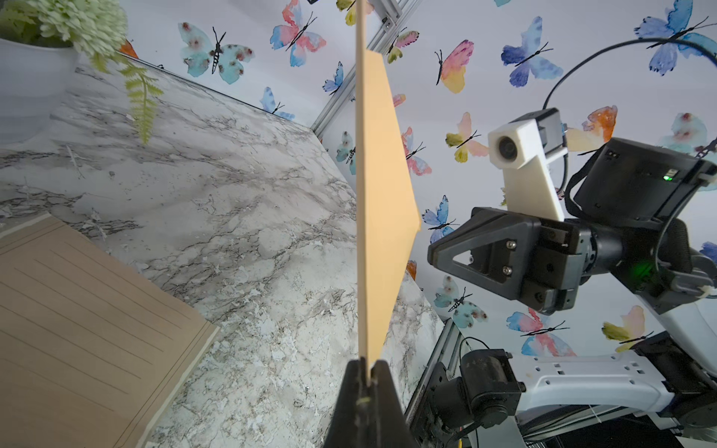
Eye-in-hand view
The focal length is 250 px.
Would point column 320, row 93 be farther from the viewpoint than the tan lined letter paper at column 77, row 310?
yes
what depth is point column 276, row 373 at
30.0 centimetres
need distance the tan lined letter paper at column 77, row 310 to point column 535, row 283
37.6 centimetres
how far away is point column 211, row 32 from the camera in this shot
50.3 centimetres
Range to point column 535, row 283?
19.0 centimetres
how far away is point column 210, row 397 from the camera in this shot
24.3 centimetres
